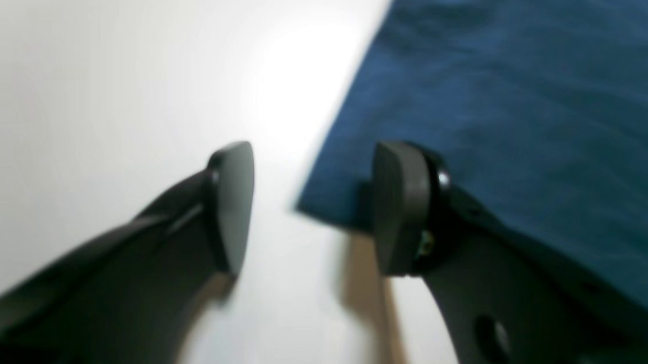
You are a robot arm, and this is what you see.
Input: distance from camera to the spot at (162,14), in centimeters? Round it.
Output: 13
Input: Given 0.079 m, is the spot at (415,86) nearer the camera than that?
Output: No.
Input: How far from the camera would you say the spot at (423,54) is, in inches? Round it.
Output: 5
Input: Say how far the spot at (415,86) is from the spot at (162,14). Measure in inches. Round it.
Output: 4
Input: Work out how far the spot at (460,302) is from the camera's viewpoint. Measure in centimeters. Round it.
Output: 8
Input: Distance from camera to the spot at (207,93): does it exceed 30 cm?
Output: No.
